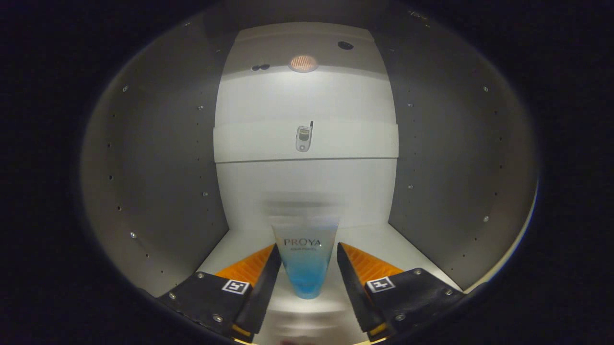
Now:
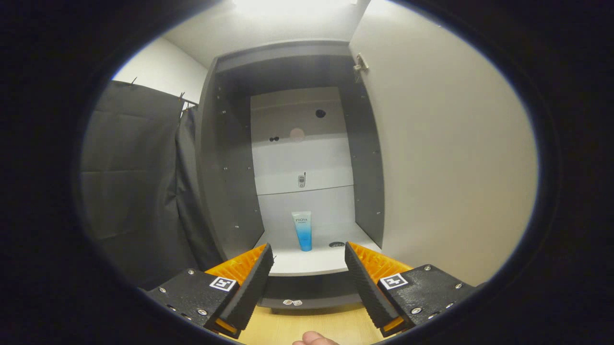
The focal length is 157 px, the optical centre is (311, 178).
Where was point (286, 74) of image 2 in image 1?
out of view
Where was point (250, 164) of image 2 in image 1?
[210, 105]
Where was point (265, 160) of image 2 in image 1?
[238, 98]
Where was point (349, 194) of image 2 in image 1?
[387, 174]
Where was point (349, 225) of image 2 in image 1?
[380, 231]
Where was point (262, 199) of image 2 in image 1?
[225, 171]
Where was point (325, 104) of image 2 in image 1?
[353, 39]
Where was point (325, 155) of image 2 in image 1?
[352, 98]
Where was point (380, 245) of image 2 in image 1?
[449, 276]
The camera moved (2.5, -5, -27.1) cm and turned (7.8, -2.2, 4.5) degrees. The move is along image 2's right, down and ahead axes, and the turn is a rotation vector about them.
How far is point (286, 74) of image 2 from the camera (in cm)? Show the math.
Same point in image 1: out of view, so can't triangulate
Estimated depth ≈ 40.6 cm
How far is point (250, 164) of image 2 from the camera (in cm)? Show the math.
Same point in image 1: (210, 105)
Lens distortion: too large to triangulate
Estimated depth ≈ 50.4 cm
